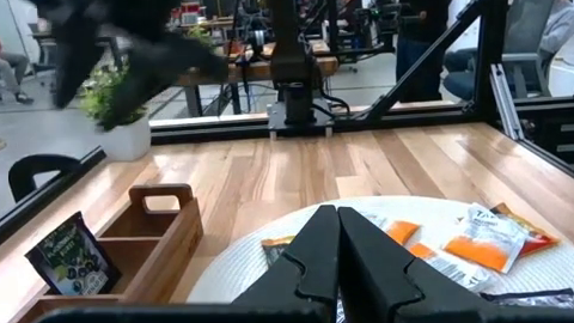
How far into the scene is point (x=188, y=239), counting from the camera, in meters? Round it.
Around 0.42 meters.
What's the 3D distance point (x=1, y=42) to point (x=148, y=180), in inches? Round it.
approx 176 inches
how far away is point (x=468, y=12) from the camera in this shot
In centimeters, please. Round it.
Depth: 70 centimeters.
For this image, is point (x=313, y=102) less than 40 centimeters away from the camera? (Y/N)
N
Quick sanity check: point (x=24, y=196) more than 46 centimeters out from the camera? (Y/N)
Y
